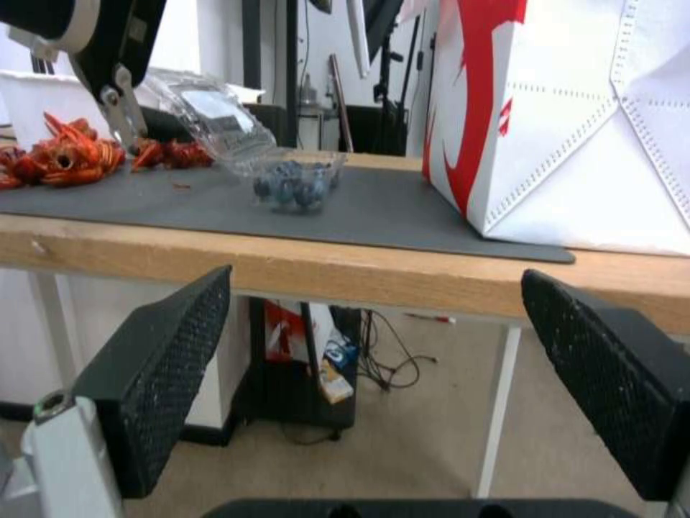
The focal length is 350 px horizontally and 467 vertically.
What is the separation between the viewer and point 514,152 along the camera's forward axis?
0.284 m

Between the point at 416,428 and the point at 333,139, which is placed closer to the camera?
the point at 416,428

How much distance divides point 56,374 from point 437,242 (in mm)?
1341

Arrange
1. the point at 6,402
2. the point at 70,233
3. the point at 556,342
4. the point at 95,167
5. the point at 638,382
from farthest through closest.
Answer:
the point at 6,402 > the point at 95,167 > the point at 70,233 > the point at 556,342 > the point at 638,382

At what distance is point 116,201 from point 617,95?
0.459 m

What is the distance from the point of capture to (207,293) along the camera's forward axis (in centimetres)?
9.9

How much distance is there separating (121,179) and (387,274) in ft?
1.255

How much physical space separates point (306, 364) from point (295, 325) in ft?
0.418

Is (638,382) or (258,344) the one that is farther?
(258,344)

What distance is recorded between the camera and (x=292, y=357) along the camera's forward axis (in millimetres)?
1416

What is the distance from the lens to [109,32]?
8.96 inches

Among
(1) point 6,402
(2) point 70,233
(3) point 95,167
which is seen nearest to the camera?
(2) point 70,233

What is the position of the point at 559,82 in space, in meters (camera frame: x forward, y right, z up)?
(0.270, 0.167, 0.105)

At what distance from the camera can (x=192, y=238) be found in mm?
274

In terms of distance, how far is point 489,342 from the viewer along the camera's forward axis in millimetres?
1818

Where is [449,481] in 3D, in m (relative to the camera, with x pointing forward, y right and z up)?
(1.097, 0.327, -0.528)

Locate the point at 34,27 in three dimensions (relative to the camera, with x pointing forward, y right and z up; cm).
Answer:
(19.5, -17.7, 9.9)

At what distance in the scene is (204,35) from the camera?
88.1 centimetres

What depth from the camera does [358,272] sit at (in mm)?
246

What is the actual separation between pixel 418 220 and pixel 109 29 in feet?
0.890

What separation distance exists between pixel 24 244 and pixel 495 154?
0.382m

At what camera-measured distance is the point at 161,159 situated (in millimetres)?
516

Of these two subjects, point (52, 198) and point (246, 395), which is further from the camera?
point (246, 395)
